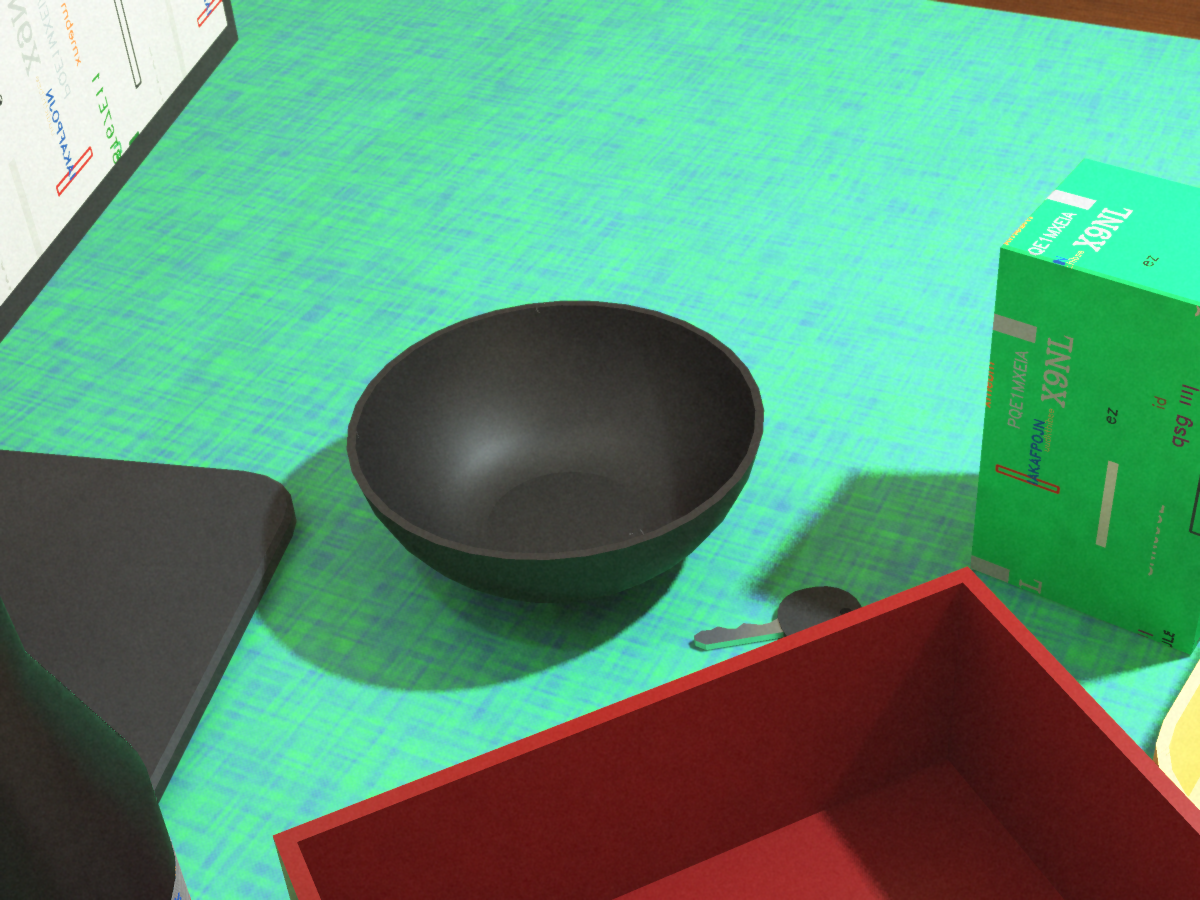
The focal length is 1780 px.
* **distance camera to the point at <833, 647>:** 47.7 cm
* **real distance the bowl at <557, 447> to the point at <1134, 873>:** 27.5 cm
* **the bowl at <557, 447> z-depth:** 65.1 cm
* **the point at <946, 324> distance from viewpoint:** 70.7 cm
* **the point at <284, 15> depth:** 97.0 cm
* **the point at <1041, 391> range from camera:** 53.7 cm
